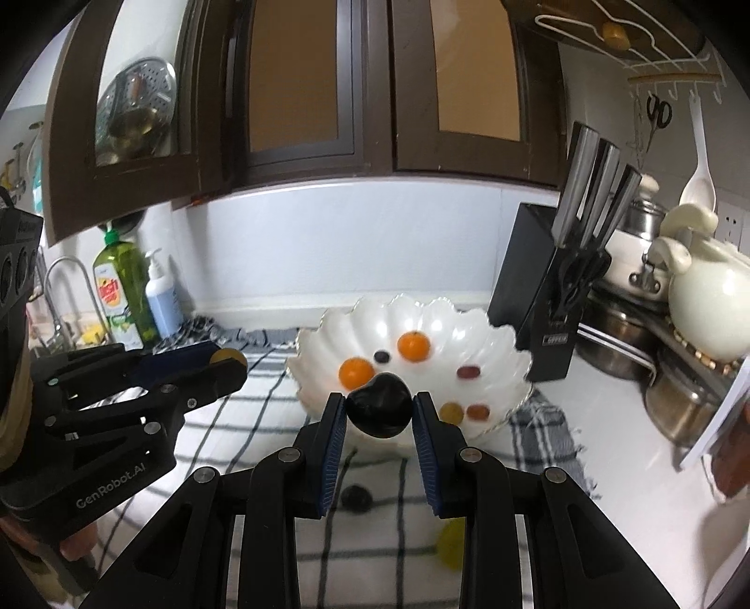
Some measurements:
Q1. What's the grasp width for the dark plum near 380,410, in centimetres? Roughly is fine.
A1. Approximately 3cm.

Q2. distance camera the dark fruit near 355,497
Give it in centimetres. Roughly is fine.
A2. Approximately 21cm.

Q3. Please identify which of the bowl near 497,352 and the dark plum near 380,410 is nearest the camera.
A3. The dark plum.

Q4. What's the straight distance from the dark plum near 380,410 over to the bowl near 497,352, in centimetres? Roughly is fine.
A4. Approximately 29cm.

